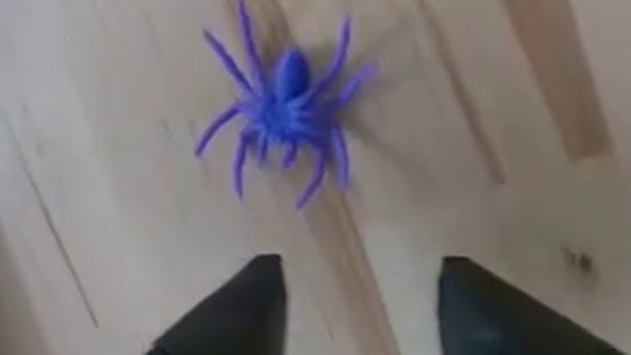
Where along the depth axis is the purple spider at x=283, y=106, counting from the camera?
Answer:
11.7 cm
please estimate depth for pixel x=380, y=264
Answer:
12.1 cm
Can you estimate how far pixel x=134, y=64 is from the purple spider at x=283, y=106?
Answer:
2.9 cm
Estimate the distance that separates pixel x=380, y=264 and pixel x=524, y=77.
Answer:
3.8 cm
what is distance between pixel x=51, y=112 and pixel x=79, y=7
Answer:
2.0 cm
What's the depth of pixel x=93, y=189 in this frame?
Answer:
13.2 cm
